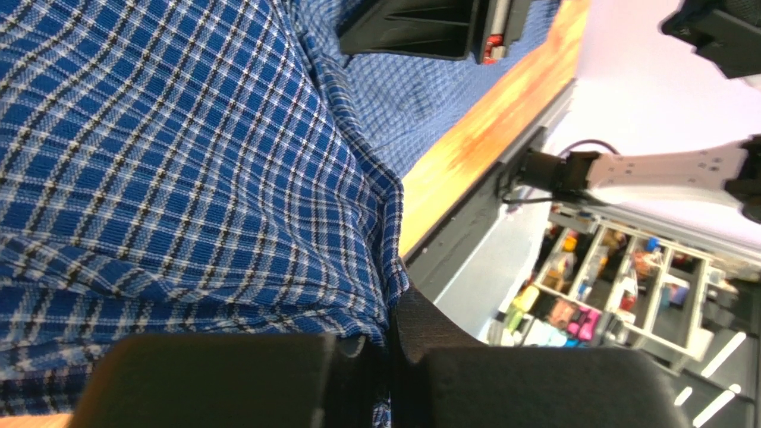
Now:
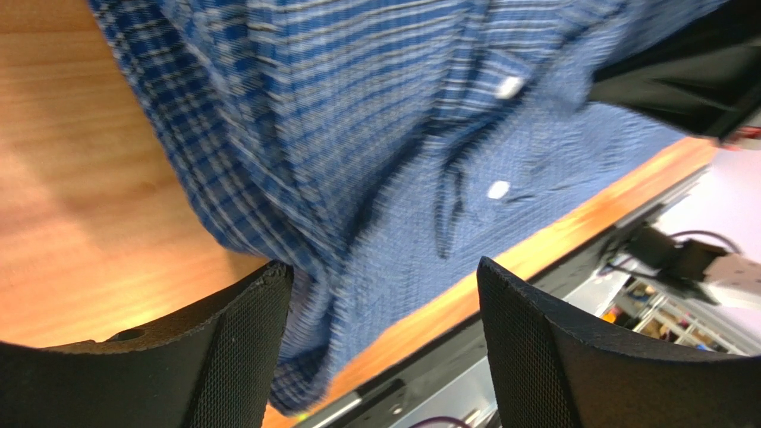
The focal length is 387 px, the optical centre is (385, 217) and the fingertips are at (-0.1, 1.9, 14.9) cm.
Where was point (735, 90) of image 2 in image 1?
[463, 4]
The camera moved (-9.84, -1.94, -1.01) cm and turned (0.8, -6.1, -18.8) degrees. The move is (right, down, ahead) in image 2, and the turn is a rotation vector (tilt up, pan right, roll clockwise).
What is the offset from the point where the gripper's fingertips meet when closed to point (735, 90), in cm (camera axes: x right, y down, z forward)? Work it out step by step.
In image 1: (463, 4)
Lens distortion: small
Corrected for the turn = (463, 4) rotated by (-0.8, 6.1, 18.8) degrees = (572, 47)
Disparity in x = 572 - 735 = -163 px
Pixels from centre = 572 - 385 = 187 px
Depth = (focal length × move right - pixels from centre × move ahead) / disparity = (387 × (-9.84) - 187 × (-1.01)) / (-163) = (-3808.08 - (-188.87)) / (-163) = -3619.21 / (-163) = 22.2 cm
Right of the camera ≈ 20.3 cm
Down from the camera ≈ -7.4 cm
From the fingertips = (right, down, depth) - fingertips = (20.3, -7.4, 22.2) - (-0.1, 1.9, 14.9) = (20.4, -9.3, 7.3) cm
Between the fingers? no
